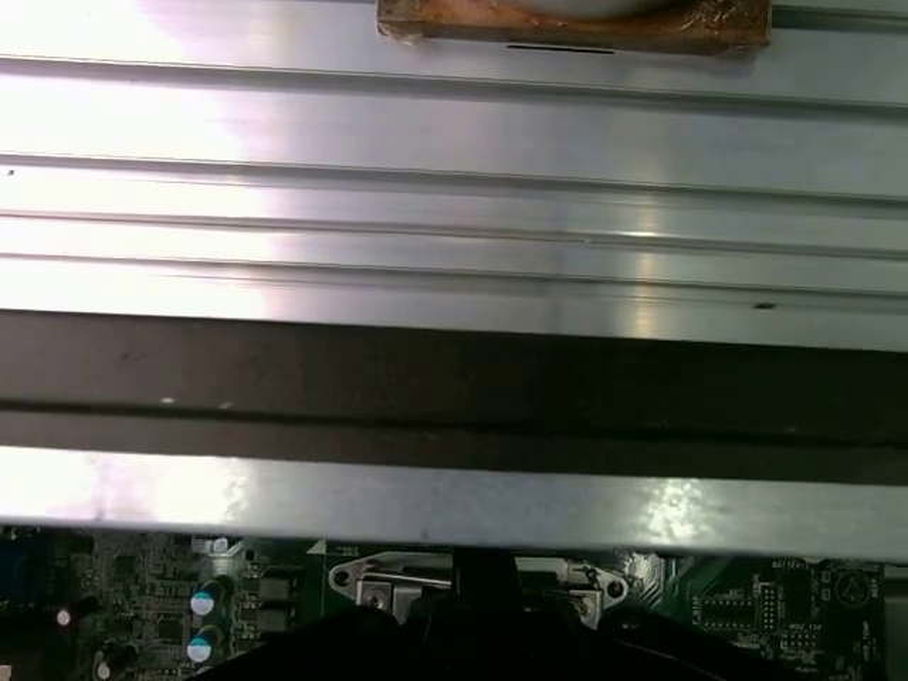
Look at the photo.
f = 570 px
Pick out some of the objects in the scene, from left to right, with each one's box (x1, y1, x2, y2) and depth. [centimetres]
1. green circuit board: [0, 528, 885, 681], 19.0 cm
2. brown wooden block: [377, 0, 772, 57], 22.3 cm

